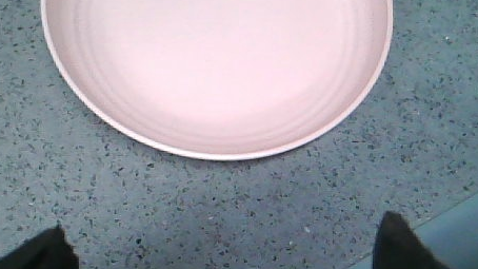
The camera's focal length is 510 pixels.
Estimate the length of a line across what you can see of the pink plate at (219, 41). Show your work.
True size ≈ 18.7 cm
Edge pixels: (47, 42), (389, 42)
Size in pixels = 389 - 47 = 342 px
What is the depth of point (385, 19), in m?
0.303
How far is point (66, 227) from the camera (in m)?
0.269
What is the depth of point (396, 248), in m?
0.105
